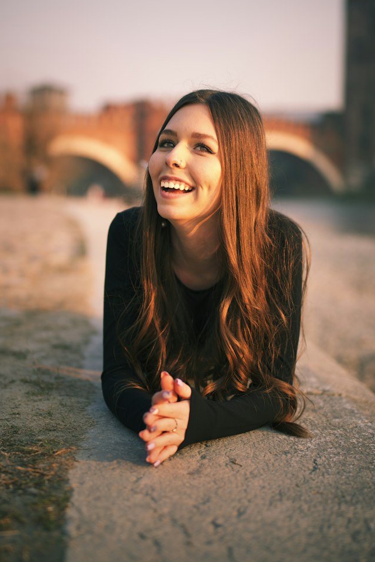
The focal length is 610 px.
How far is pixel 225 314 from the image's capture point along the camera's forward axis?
1826mm

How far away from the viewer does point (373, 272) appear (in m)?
7.96

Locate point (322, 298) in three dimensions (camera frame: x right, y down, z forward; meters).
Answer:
(1.33, 0.17, 6.04)

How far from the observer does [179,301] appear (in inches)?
77.6

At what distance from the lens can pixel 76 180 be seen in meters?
34.7

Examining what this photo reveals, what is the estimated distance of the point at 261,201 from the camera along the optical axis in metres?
1.88

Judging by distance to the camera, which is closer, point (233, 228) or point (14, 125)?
point (233, 228)

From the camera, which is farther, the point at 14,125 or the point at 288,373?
the point at 14,125

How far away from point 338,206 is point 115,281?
25568 mm

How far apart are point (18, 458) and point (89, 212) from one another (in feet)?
35.1

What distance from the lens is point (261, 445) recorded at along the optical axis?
64.7 inches

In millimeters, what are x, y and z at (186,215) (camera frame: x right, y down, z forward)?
(-3, -196, 1805)

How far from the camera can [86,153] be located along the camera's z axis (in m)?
27.4

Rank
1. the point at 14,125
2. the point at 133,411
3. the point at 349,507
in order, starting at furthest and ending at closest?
1. the point at 14,125
2. the point at 133,411
3. the point at 349,507

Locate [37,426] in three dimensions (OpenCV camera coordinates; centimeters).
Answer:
(-41, 40, 169)

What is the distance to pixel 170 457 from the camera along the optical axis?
156 centimetres

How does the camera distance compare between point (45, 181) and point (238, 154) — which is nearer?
point (238, 154)

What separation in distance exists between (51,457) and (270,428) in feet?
2.11

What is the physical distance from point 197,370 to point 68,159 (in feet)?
103

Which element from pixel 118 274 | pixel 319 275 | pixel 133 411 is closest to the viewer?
pixel 133 411

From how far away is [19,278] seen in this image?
431cm

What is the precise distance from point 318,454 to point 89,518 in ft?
2.13

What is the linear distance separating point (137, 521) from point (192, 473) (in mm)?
258
